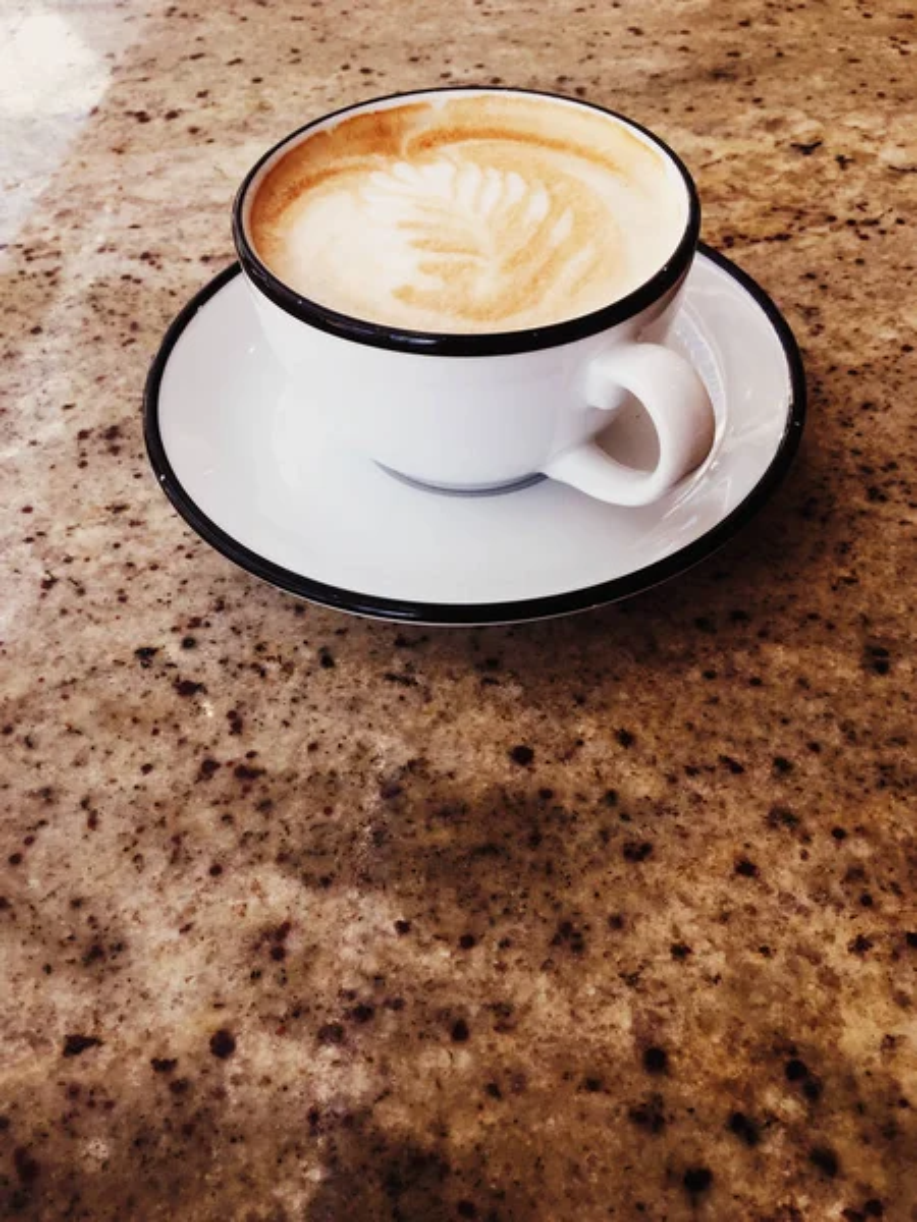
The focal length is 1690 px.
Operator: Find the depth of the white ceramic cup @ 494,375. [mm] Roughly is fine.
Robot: roughly 362mm
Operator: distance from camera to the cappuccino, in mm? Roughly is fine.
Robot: roughly 423mm
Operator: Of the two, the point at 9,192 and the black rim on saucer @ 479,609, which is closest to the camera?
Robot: the black rim on saucer @ 479,609
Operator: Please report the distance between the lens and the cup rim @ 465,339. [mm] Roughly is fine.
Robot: roughly 356mm
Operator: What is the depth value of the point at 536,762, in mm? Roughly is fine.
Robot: roughly 369mm
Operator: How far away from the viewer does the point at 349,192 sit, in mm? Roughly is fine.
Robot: roughly 429mm
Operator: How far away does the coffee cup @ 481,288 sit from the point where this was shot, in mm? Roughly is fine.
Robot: roughly 398mm
